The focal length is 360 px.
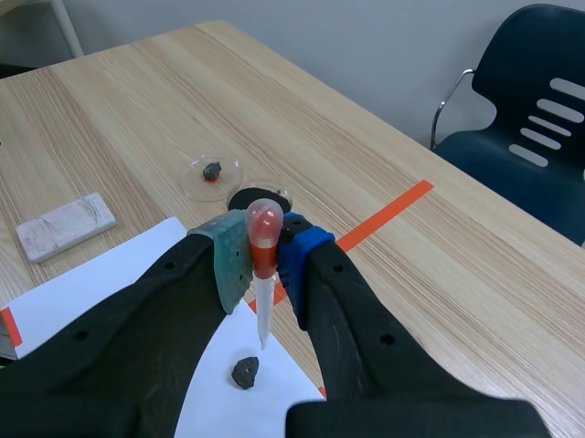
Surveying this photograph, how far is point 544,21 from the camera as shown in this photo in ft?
2.650

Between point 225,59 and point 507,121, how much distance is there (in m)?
0.791

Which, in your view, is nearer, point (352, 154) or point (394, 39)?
point (352, 154)

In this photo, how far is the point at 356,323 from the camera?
6.9 cm

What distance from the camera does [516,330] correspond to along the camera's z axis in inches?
15.72

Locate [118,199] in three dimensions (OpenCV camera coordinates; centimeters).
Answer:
(-24.8, -2.5, 48.9)

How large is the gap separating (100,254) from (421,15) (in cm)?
97.5

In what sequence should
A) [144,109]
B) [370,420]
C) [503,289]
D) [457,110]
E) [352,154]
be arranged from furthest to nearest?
1. [457,110]
2. [144,109]
3. [352,154]
4. [503,289]
5. [370,420]

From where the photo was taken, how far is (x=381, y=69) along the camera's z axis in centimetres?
111.0

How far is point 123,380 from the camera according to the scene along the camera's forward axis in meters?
0.064

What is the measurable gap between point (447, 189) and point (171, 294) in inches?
20.55

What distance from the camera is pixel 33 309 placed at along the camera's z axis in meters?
0.387

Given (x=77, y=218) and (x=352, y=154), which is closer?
(x=77, y=218)

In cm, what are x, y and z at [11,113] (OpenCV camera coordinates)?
(-48.6, -17.6, 59.7)

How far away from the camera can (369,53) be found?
108.9 centimetres

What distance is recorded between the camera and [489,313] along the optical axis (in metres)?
0.411

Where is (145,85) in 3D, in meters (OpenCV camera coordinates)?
(-0.286, -0.249, 0.666)

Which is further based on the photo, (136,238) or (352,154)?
(352,154)

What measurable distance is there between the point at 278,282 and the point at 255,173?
186 millimetres

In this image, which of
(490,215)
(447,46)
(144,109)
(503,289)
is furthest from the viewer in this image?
(447,46)

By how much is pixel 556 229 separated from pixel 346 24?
80.0cm

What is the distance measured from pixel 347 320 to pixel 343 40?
1.175m

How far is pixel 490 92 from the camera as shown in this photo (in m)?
0.960
